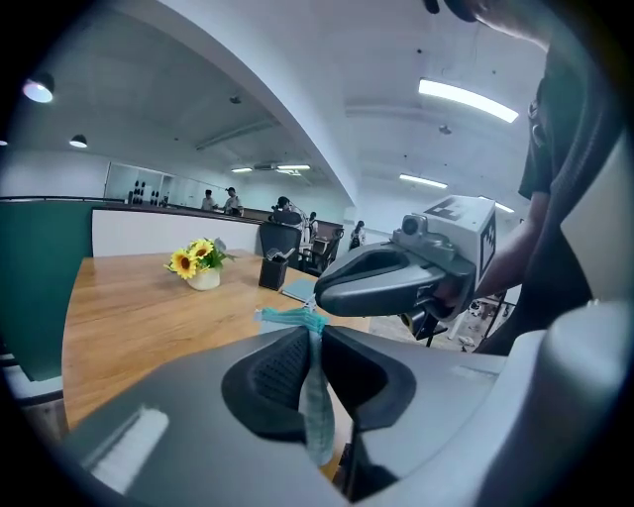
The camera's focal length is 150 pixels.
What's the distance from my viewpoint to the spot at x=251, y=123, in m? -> Looks like 2.814 m.
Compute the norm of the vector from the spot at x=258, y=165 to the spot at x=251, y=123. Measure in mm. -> Best guess: 2196 mm.
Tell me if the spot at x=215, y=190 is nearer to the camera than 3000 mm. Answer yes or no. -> No
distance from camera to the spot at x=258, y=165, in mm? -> 4928 mm.
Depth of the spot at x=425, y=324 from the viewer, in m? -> It's about 0.136 m away.
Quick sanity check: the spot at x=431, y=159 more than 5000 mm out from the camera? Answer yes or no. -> No
